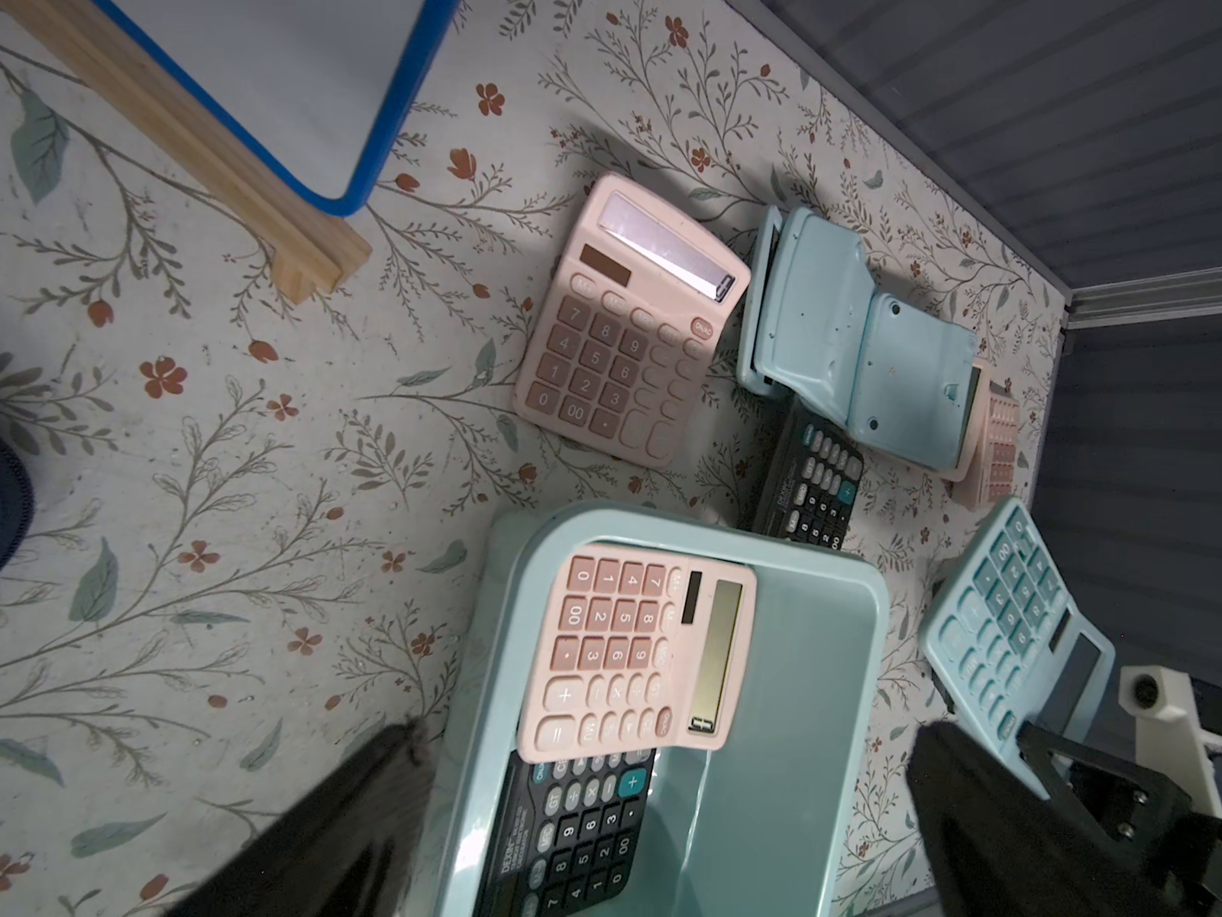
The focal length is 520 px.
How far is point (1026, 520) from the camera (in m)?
0.325
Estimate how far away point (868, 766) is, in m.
0.526
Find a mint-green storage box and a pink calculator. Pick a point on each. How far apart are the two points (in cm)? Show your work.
Mint-green storage box: at (751, 804), depth ≈ 32.7 cm
Pink calculator: at (650, 281), depth ≈ 32.6 cm
Offset across the image ≈ 31.7 cm
Depth offset = 32.7 - 32.6 = 0.1 cm
Total distance = √(offset across the image² + depth offset²) = √(31.7² + 0.1²) = 31.7 cm
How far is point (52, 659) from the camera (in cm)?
22.3
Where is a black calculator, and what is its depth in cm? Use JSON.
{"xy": [568, 816], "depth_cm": 32.7}
